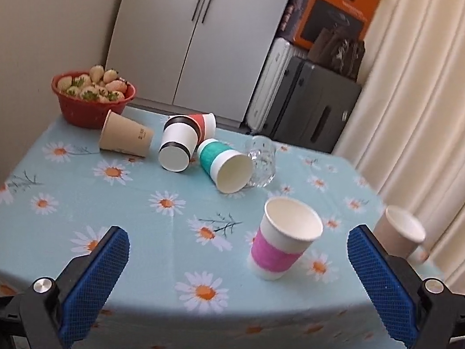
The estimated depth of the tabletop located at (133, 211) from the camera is fourteen inches.
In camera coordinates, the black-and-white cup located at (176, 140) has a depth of eighteen inches.
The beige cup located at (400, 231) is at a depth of sixteen inches.
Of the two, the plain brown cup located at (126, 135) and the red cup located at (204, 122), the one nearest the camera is the plain brown cup.
